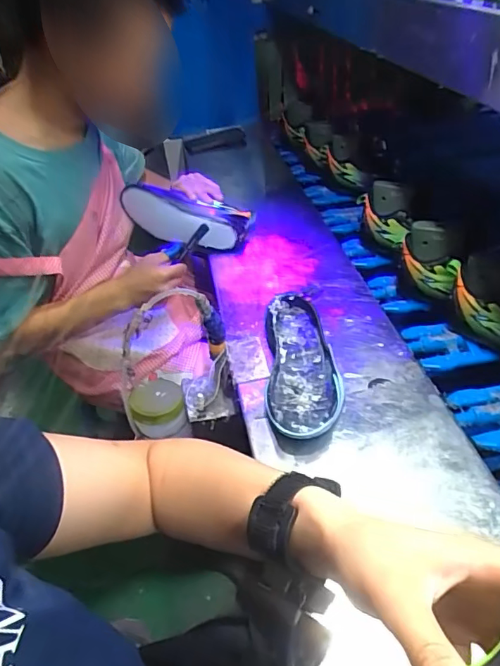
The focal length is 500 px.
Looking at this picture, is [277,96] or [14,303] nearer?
[14,303]

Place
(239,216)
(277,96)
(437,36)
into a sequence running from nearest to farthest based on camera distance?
(437,36), (239,216), (277,96)

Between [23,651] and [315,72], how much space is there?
1.40m

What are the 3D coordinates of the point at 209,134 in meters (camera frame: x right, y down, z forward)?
(-0.117, -0.571, 1.429)

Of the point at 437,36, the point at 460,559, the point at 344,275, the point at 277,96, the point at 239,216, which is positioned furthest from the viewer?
the point at 277,96

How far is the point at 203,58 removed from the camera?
1.47m

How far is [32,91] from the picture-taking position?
0.71m

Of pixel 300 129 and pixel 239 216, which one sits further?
pixel 300 129

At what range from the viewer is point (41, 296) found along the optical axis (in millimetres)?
765

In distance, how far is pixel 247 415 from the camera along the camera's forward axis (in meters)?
0.62

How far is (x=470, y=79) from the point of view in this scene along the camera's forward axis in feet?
1.74

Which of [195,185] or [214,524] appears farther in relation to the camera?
[195,185]

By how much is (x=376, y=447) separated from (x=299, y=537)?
31.6cm

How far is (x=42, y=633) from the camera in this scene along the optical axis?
21.8cm

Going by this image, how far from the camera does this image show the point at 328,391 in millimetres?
610

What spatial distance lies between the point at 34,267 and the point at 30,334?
0.381 feet

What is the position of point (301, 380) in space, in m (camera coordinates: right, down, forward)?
(0.066, 0.061, 0.632)

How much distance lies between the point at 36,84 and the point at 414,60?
523mm

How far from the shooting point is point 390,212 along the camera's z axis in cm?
88.7

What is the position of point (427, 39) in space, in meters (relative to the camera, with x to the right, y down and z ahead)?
(0.199, -0.330, 0.556)

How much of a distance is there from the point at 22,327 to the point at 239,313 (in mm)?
339

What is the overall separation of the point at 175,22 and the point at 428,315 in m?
1.18

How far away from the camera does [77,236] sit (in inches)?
30.22
